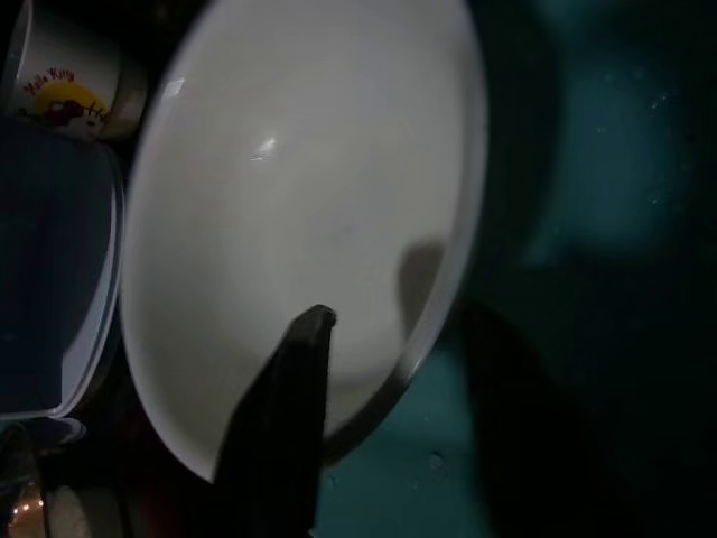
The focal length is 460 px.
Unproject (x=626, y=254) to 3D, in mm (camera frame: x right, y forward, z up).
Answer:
(62, 108, 2)

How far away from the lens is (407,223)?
14.5cm

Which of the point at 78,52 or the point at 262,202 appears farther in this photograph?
the point at 78,52

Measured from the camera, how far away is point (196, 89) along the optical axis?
173mm

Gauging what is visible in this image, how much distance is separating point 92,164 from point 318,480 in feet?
1.126

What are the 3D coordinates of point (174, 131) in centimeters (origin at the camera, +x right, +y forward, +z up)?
(-7.3, 17.8, 5.1)

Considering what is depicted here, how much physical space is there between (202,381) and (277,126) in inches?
3.88

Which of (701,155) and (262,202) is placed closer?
(701,155)

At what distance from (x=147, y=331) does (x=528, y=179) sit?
5.36 inches

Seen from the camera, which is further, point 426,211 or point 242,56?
point 242,56

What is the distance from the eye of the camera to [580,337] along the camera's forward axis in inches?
4.37

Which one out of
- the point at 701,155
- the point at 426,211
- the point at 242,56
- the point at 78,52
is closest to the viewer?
the point at 701,155

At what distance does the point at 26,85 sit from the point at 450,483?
33.1 cm

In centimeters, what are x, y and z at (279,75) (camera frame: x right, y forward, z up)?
(-3.0, 16.7, 6.7)

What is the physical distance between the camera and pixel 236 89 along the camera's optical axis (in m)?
0.173

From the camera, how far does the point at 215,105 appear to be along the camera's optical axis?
0.177 meters

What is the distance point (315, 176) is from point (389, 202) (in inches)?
1.46

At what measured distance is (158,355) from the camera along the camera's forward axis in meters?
0.158

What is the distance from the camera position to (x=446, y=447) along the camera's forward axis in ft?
0.422

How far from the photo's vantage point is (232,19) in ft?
0.517

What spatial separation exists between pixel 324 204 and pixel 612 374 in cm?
10.7

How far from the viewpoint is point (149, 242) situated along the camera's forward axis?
0.578 feet

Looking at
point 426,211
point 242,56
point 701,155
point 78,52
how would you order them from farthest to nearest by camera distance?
point 78,52, point 242,56, point 426,211, point 701,155
